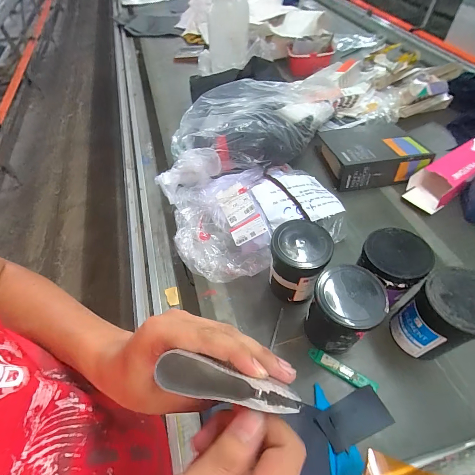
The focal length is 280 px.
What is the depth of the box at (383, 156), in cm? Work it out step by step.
Opposite edges: (323, 163), (430, 146)
Physical size across the line of sight ≈ 32.6 cm
Size in the image = √((430 − 323)² + (163 − 146)²) = 108 px
Depth = focal length × physical size ÷ size in the image = 280 × 32.6 ÷ 108 = 84.5 cm
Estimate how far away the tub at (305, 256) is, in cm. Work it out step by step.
Opposite edges: (301, 219), (301, 302)
Physical size across the line of sight ≈ 16.6 cm
Size in the image = 302 − 219 = 83 px
Depth = focal length × physical size ÷ size in the image = 280 × 16.6 ÷ 83 = 56.0 cm
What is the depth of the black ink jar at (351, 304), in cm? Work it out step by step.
Opposite edges: (341, 264), (341, 354)
Physical size across the line of sight ≈ 15.9 cm
Size in the image = 354 − 264 = 90 px
Depth = focal length × physical size ÷ size in the image = 280 × 15.9 ÷ 90 = 49.5 cm
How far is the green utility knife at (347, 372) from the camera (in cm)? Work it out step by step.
Opposite edges: (308, 352), (376, 391)
Physical size across the line of sight ≈ 14.5 cm
Size in the image = √((376 − 308)² + (391 − 352)²) = 78 px
Depth = focal length × physical size ÷ size in the image = 280 × 14.5 ÷ 78 = 52.1 cm
